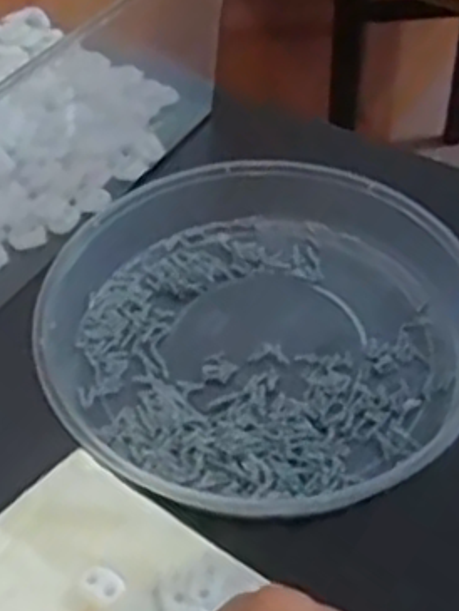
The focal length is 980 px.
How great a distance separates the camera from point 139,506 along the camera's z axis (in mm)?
477

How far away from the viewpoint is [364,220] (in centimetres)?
59.6

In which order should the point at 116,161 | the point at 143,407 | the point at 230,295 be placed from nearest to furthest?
the point at 143,407, the point at 230,295, the point at 116,161

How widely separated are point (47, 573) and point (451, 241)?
275 mm

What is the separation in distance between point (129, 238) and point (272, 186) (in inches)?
3.67

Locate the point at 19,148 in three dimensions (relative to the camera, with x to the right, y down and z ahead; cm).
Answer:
(-13.4, -10.1, 63.0)

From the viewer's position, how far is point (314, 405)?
514 millimetres

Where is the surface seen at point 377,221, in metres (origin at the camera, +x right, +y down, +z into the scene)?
(0.090, -0.051, 0.591)

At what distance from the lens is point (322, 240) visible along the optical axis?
60.4cm

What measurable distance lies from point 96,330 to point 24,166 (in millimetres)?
138

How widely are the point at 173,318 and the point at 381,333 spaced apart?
4.63 inches

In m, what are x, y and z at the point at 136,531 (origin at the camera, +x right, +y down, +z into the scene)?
(-0.042, 0.103, 0.471)

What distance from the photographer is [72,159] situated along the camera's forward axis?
2.101 ft

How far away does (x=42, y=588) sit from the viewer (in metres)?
0.455

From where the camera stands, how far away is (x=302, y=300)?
0.568 m

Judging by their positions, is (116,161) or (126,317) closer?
(126,317)

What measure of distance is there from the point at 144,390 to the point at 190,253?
0.335 ft

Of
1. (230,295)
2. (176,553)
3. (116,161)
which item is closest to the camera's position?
(176,553)

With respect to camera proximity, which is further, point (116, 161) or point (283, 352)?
point (116, 161)

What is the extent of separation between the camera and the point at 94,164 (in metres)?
0.642

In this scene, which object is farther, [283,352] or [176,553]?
[283,352]

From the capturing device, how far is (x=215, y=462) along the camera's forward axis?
49.2cm
